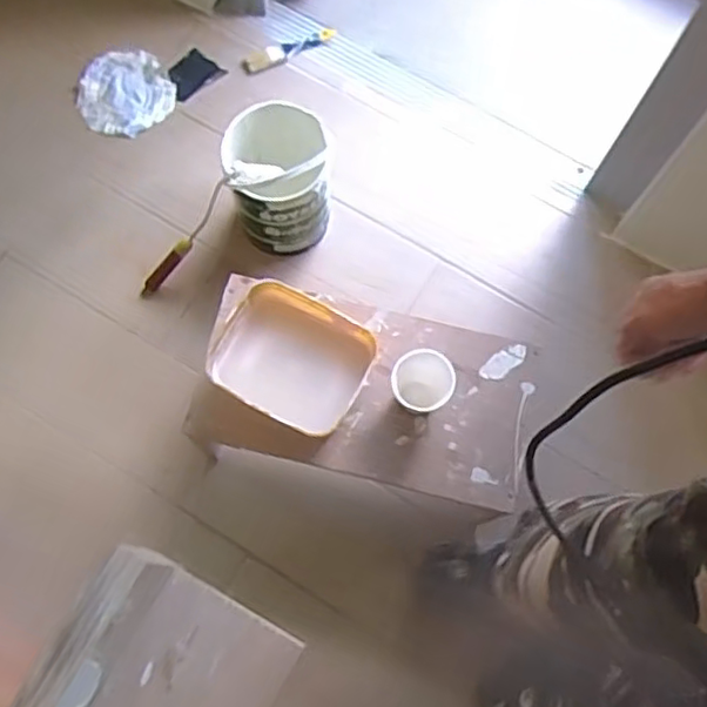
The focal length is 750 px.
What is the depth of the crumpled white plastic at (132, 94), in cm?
139.7
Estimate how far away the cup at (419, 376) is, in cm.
96.2
